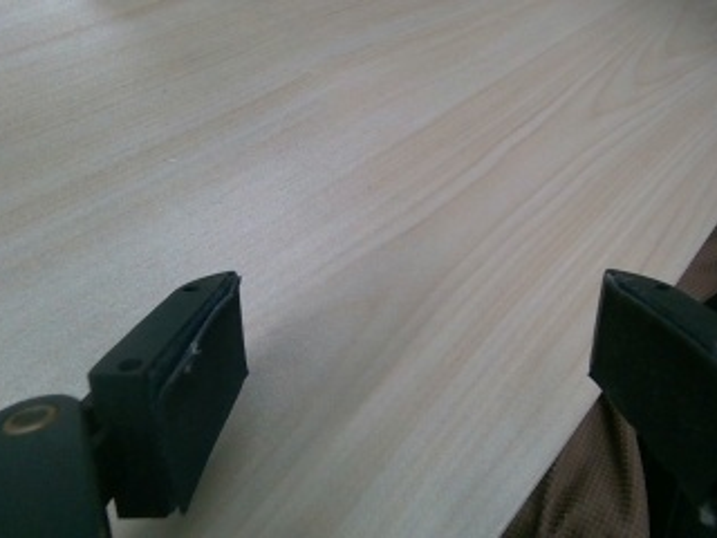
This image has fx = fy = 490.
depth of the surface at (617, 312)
0.085 meters

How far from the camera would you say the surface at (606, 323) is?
0.089 meters

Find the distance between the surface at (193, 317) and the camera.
0.078 meters

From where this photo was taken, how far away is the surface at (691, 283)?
0.282 meters

